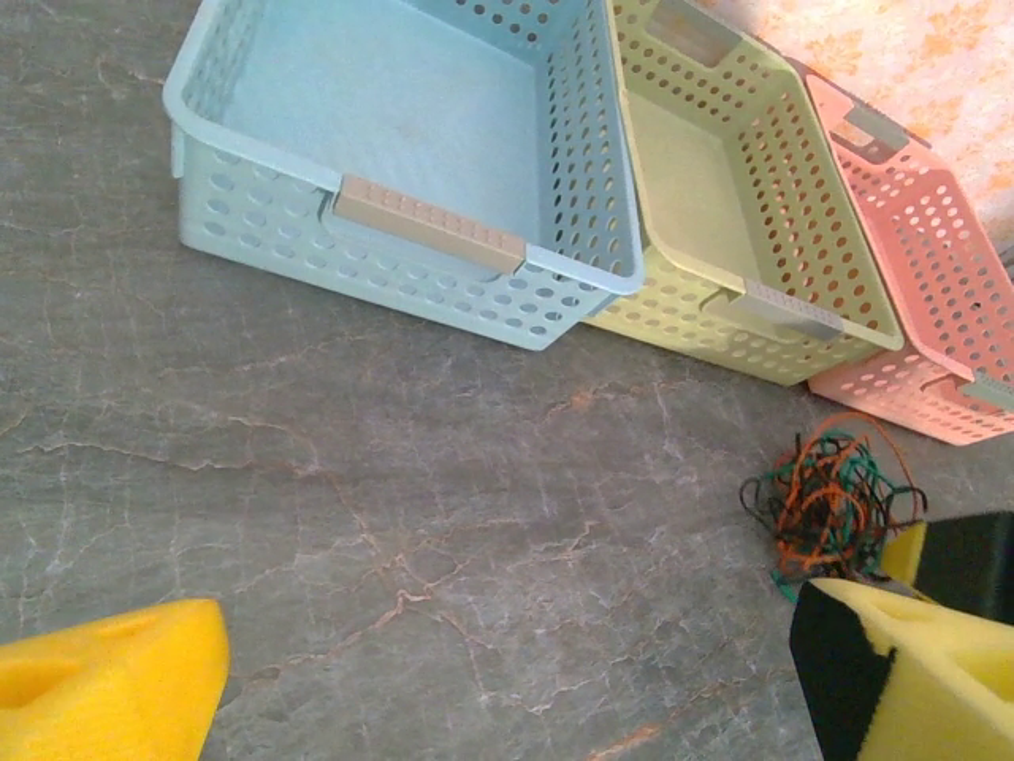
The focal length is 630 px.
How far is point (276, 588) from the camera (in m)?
0.239
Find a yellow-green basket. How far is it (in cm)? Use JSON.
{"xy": [766, 289], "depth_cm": 33.7}
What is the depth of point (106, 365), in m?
0.246
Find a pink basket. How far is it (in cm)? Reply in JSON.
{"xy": [945, 387], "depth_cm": 43.2}
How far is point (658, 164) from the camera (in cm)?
50.4
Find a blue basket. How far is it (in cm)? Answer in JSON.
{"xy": [417, 157], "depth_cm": 37.7}
